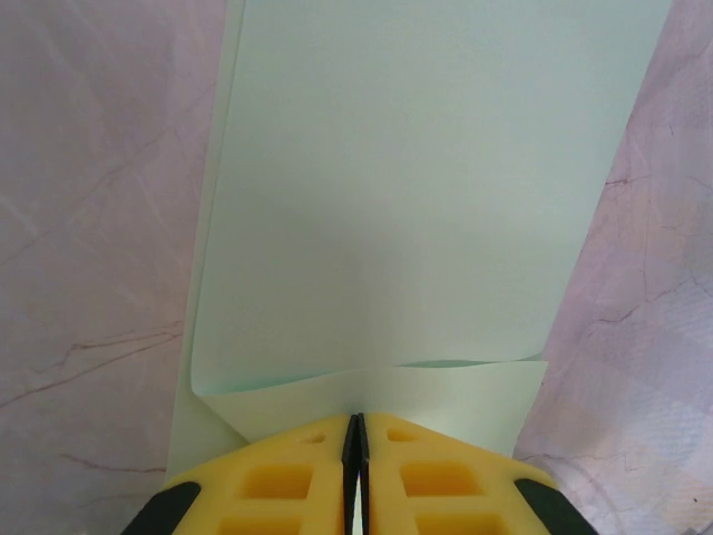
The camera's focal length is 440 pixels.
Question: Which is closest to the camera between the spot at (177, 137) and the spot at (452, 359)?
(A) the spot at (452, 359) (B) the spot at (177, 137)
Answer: B

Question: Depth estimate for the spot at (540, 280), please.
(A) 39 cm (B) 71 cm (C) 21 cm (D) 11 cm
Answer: D

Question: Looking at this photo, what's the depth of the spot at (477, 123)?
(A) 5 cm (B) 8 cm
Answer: B

